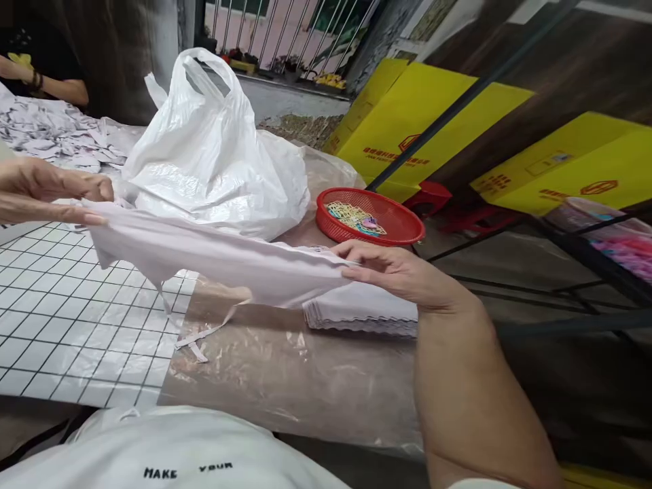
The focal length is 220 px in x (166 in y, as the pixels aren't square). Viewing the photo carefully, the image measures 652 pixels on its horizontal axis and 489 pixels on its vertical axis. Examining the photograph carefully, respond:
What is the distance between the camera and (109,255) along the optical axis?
0.538 feet

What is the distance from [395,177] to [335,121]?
28.55 inches

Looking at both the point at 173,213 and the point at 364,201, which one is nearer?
the point at 173,213

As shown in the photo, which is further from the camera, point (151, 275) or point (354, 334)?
point (354, 334)

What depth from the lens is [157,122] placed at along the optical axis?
0.275 m

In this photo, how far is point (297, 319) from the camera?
46.2 centimetres

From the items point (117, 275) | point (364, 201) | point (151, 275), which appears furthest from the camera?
point (364, 201)

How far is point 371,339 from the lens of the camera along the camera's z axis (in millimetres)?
529

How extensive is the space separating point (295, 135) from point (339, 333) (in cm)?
198.4

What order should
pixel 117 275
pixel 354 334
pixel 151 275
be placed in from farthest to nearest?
1. pixel 354 334
2. pixel 117 275
3. pixel 151 275

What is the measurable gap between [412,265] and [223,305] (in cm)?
32.2

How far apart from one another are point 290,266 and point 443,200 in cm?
254.5

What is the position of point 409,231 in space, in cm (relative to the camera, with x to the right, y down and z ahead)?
(22.7, -5.3, 82.0)

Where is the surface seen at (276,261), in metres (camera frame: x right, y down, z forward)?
(-0.048, 0.024, 0.229)

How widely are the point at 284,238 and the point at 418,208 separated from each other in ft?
7.504

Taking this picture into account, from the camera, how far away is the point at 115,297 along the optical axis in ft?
0.945

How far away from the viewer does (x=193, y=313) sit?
0.350 metres

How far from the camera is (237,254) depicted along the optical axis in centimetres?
20.4

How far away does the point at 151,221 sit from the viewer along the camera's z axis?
0.490ft

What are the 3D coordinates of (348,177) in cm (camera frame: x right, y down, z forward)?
(6.6, -30.4, 84.7)

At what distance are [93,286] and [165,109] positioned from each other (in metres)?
0.437

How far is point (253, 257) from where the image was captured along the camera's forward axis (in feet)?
0.707

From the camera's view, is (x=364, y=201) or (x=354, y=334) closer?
(x=354, y=334)
